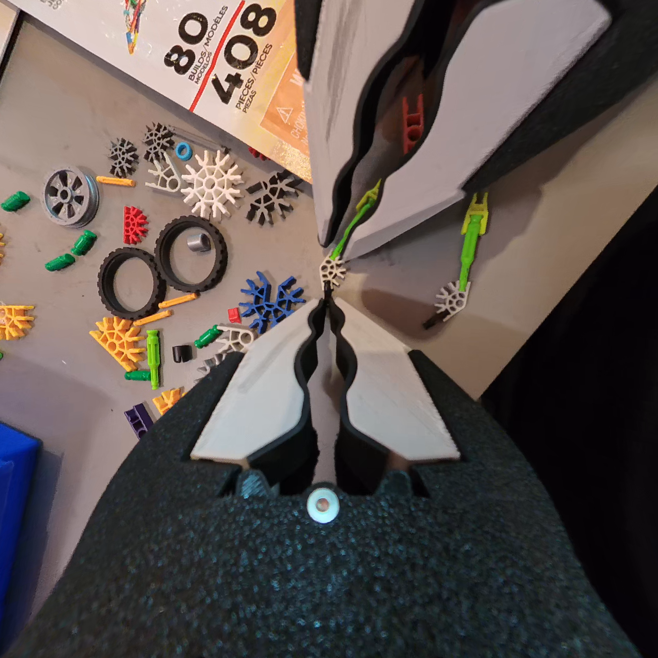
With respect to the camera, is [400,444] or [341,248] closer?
[400,444]

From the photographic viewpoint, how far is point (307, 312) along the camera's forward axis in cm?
11.8

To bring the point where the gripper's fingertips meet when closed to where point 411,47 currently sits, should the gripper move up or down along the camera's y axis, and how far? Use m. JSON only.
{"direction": "up", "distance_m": 0.065}

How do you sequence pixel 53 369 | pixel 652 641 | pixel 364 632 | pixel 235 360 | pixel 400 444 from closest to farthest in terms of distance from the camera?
pixel 364 632 < pixel 400 444 < pixel 235 360 < pixel 652 641 < pixel 53 369

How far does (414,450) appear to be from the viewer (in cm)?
6.5

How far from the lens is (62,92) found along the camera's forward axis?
179mm

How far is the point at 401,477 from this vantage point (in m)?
0.059

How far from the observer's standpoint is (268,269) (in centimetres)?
16.0

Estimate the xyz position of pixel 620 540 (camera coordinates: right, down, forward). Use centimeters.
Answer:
(13.2, 9.6, 12.5)

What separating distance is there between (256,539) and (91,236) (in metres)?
0.211

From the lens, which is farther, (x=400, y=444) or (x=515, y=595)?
(x=400, y=444)

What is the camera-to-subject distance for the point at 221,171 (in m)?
0.156

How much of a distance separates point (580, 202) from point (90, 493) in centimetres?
33.5

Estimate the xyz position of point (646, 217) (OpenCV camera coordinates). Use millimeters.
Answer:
(154, -54, 134)

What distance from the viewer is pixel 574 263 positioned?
0.435ft

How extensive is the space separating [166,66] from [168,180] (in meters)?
0.058

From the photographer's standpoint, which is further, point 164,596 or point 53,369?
point 53,369

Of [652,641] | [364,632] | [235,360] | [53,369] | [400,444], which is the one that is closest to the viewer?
[364,632]

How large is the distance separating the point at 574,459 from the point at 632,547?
0.036 metres

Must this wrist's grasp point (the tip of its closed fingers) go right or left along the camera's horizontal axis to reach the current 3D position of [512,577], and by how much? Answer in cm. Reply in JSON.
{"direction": "right", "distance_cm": 2.8}

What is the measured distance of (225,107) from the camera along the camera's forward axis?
0.470 ft

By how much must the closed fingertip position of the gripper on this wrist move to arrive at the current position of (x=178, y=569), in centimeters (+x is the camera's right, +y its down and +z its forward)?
(-2.4, 5.3, -10.8)

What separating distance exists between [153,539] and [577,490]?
18.7 cm

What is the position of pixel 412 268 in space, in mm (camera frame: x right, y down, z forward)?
(44, -32, 146)

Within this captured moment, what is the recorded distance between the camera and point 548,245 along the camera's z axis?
0.441 ft

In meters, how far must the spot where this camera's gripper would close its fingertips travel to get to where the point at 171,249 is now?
0.104

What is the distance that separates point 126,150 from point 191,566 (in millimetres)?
219
